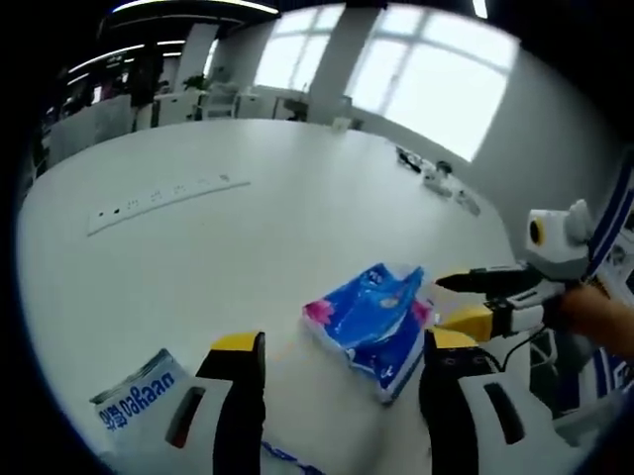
depth reading for the tissue pack @ x=371, y=313	7.3 in.
deeper object, point x=326, y=212 vs point x=262, y=97	Point x=262, y=97.
depth at point x=264, y=73	107.0 in.
